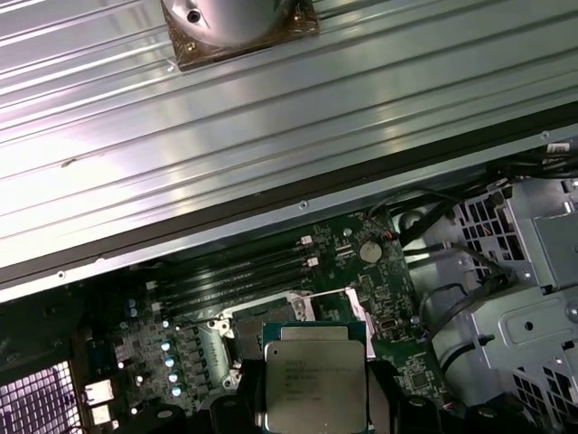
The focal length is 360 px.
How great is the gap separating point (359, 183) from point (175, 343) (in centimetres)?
24.1

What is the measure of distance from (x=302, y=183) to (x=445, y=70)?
0.924ft

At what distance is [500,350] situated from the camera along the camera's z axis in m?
0.245

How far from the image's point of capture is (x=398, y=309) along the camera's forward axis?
1.081 feet

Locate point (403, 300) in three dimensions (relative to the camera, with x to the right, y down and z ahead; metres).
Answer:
(0.107, 0.072, 0.330)

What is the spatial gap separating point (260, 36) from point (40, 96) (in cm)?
25.6

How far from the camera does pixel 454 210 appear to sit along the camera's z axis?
1.129 ft

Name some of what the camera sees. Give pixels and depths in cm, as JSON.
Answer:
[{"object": "cpu", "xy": [314, 385], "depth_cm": 15.0}]

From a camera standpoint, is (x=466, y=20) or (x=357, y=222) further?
(x=466, y=20)

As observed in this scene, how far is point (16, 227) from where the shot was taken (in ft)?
1.265

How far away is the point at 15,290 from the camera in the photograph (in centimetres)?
19.3

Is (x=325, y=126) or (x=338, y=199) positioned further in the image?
(x=325, y=126)

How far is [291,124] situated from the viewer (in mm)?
382

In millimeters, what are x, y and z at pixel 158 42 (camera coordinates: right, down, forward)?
(-145, -201, 398)

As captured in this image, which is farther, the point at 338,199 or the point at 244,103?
the point at 244,103

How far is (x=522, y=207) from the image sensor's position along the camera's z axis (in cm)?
25.7

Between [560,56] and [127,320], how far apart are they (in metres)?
0.514

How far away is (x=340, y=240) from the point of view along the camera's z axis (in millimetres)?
339
